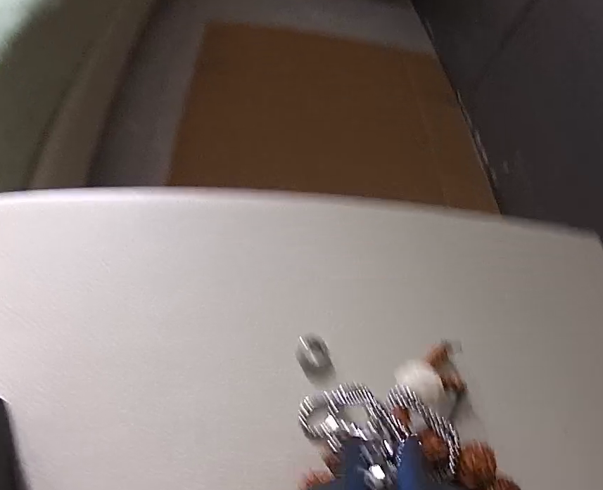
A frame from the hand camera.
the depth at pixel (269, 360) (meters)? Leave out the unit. 0.175
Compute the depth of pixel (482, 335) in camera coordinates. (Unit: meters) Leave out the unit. 0.198
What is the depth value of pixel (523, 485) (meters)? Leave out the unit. 0.158
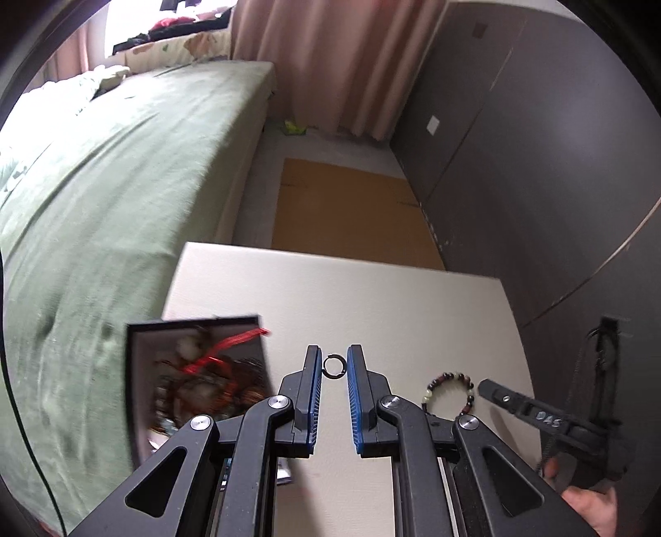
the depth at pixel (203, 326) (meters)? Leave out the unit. 0.159
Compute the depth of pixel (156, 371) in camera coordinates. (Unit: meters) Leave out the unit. 0.153
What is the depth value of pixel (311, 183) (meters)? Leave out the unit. 1.078
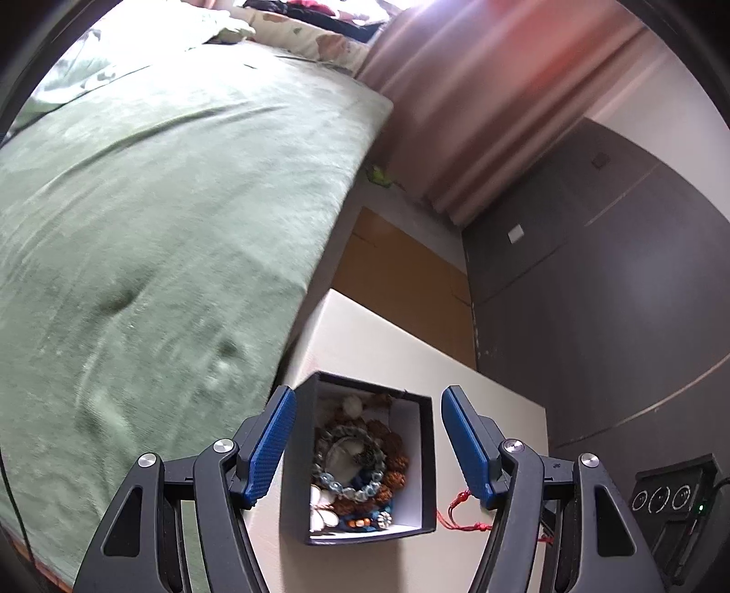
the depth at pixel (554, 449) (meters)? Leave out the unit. 0.624
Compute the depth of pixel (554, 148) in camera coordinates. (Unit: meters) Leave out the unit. 1.100
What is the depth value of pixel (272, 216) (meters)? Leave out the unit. 0.315
